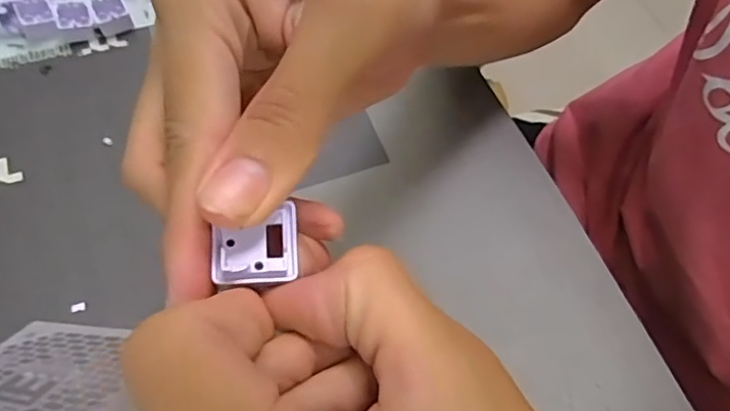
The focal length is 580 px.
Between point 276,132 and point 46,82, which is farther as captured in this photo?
point 46,82

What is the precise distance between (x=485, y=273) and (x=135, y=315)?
17.8 centimetres

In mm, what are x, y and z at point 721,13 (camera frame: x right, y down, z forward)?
(176, -95, 280)

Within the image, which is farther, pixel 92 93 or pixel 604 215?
pixel 604 215

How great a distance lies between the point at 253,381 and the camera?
90 mm

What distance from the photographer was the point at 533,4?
30.2 centimetres

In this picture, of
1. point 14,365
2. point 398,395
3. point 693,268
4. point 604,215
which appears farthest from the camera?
point 604,215

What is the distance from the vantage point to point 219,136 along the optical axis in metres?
0.137

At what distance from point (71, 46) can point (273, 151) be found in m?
0.290

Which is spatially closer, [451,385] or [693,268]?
[451,385]

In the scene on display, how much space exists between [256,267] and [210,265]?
0.010m

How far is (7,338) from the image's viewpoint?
0.277m

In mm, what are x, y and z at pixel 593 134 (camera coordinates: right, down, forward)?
(189, -59, 471)

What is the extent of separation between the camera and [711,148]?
0.997 feet

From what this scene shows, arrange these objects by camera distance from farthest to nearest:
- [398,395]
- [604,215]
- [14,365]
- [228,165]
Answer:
1. [604,215]
2. [14,365]
3. [228,165]
4. [398,395]

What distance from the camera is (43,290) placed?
0.950 feet

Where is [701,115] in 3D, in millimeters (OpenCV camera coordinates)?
(179, -48, 302)

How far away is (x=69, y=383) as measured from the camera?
0.269 m

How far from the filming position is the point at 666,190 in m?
0.343

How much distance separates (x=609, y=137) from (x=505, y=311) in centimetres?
23.2

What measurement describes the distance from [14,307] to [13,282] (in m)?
0.014

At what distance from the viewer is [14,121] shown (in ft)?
1.094
